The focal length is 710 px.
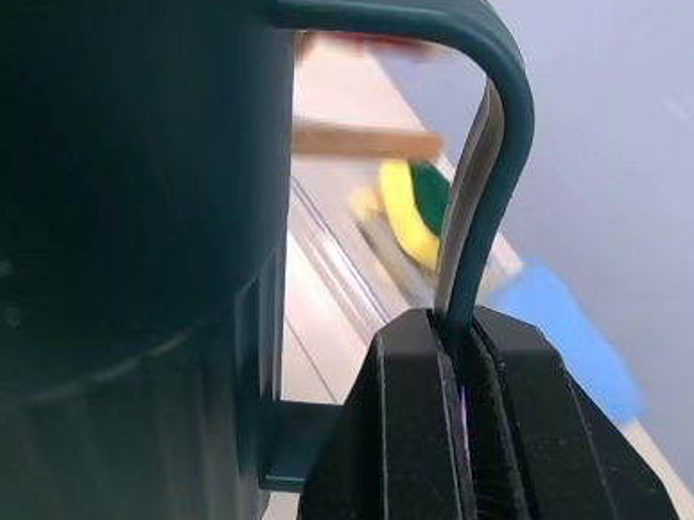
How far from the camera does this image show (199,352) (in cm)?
7.9

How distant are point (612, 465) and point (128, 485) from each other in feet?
0.182

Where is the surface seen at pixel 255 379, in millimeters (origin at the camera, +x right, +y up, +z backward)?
(-11, -15, -88)

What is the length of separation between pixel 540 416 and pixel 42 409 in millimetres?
50

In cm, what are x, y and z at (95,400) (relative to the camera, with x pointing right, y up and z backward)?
(-2.7, -1.5, -7.6)

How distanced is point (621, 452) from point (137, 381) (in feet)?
0.166

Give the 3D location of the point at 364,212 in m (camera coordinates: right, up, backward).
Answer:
(0.013, 0.033, -0.494)

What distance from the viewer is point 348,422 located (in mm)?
69

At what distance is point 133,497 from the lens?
8.6 centimetres

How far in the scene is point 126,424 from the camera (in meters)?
0.079

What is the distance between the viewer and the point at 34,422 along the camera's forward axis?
7.2 cm

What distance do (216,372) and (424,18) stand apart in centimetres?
4.5

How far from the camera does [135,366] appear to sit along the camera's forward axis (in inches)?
3.03

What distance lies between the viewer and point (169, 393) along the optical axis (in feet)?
0.267

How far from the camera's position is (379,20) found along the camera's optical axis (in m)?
0.065

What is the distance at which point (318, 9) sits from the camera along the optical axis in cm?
6.6
